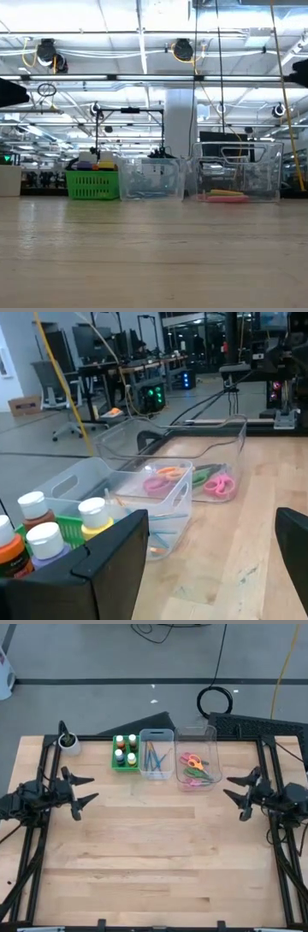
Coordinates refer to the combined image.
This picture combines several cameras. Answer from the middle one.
Input: Robot: what's my move to the paint bottles at x=37, y=536 in my own frame, on all axes? No need to be exact.
Output: 0.14 m left / 0.08 m down / 0.11 m forward
